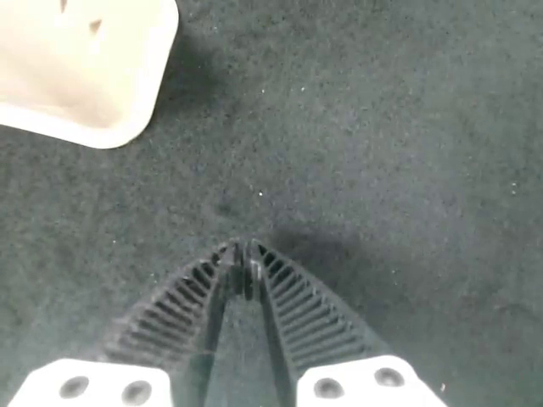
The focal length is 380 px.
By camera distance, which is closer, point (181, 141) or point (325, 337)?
point (325, 337)

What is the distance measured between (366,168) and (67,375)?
128mm

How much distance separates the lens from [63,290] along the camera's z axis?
0.157m

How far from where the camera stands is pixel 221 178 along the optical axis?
16.2 cm

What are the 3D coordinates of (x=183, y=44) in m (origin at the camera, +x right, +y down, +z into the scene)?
(-0.036, -0.067, 0.170)

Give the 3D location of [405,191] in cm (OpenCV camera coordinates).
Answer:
(5.8, -0.3, 16.1)

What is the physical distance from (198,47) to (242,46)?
0.019m

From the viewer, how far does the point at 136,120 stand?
0.164 meters

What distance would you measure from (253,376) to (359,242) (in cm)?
6.8

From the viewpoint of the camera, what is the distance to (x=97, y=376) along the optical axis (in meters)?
0.074

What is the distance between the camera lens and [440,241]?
6.22 inches

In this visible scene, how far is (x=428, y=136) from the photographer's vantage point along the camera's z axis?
0.536 feet

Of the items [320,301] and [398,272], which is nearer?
[320,301]

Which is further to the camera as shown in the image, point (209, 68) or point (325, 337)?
point (209, 68)

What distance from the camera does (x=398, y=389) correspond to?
0.075 meters

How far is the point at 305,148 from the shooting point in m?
0.164

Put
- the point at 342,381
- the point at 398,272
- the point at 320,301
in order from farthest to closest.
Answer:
the point at 398,272
the point at 320,301
the point at 342,381

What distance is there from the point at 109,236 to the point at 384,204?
0.377ft

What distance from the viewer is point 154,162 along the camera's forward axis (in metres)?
0.163

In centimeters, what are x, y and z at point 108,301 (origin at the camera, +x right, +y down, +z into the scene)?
(-6.4, 4.2, 15.6)

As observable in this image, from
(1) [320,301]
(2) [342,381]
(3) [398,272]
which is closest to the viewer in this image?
(2) [342,381]

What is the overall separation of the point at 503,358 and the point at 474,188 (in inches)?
2.67
